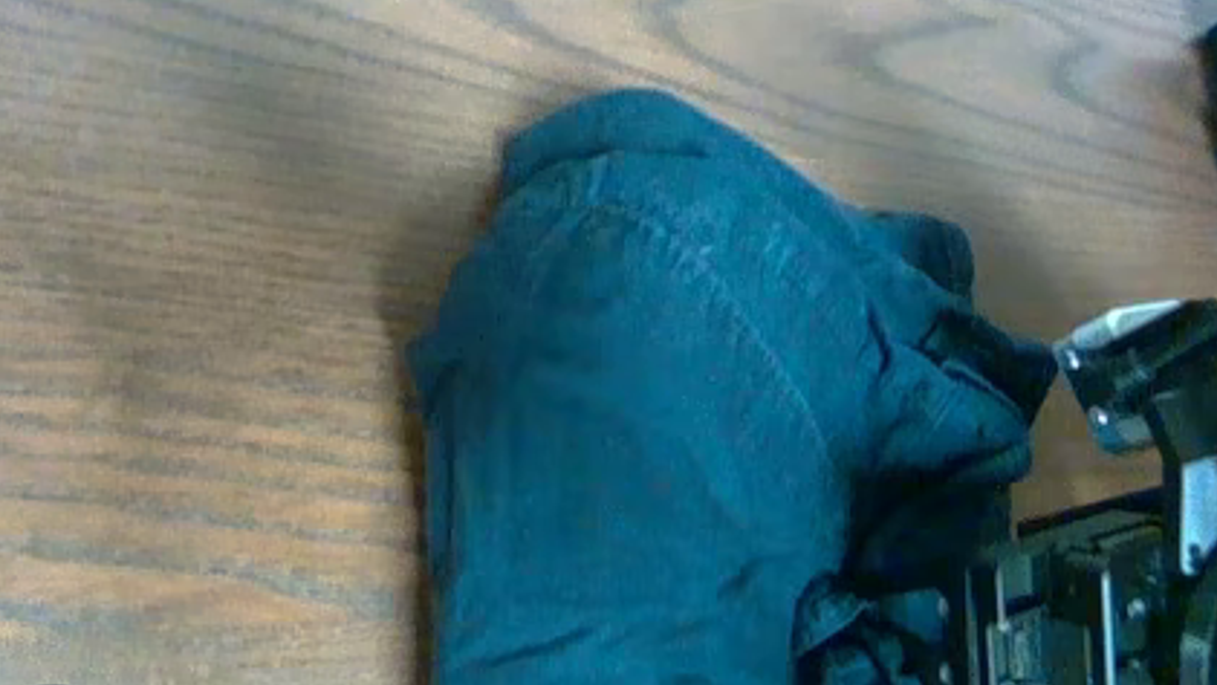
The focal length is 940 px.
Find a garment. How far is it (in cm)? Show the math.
Position in the image: (727, 400)
Edge pixels: (429, 505), (1001, 505)
Size in the image = 1001 - 429 = 572 px
Actual size: about 19.0 cm
Depth = focal length * actual size / size in the image = 940 * 19.0 / 572 = 31.2 cm
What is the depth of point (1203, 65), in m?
0.544
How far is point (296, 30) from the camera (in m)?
0.337
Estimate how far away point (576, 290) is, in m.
0.294
